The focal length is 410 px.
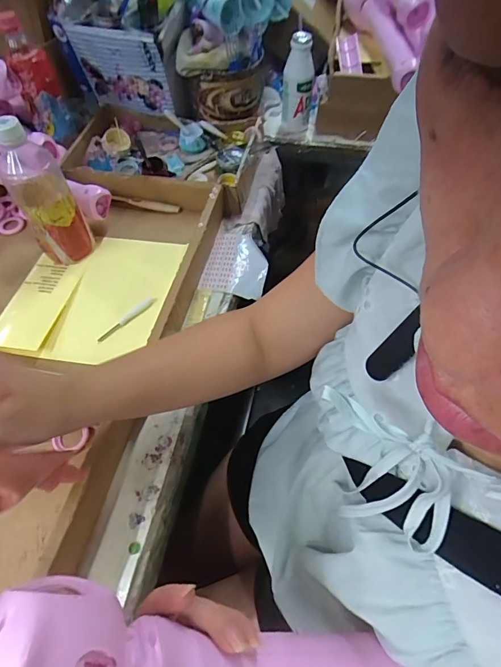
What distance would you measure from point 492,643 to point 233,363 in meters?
0.25

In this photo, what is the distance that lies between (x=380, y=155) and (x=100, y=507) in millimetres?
393

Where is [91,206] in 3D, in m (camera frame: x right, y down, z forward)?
(-0.225, -0.180, 0.573)

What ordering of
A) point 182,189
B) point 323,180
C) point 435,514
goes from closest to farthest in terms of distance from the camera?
point 435,514 < point 182,189 < point 323,180

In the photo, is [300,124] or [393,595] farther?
[300,124]

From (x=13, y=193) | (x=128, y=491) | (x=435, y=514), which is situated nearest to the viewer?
(x=435, y=514)

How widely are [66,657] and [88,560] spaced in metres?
0.22

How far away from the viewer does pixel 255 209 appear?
0.65 m

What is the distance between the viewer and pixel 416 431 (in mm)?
255

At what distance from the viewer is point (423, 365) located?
10.7 centimetres

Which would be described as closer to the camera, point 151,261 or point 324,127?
point 151,261

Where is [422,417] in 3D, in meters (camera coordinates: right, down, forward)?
(0.105, 0.052, 0.249)

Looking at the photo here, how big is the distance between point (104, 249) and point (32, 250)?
0.336ft

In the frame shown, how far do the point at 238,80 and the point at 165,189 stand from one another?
0.761ft

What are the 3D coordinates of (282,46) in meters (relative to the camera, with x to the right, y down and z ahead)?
(0.064, -0.574, 0.811)

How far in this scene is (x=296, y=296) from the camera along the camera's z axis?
36.5 centimetres

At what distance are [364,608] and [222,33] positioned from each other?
75.9 cm

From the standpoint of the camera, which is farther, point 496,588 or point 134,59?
point 134,59

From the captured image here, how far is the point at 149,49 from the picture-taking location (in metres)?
0.63

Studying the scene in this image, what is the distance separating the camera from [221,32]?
2.090 feet

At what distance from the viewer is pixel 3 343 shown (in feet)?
1.59

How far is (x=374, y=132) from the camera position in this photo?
0.72 meters

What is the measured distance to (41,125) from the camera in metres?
0.64
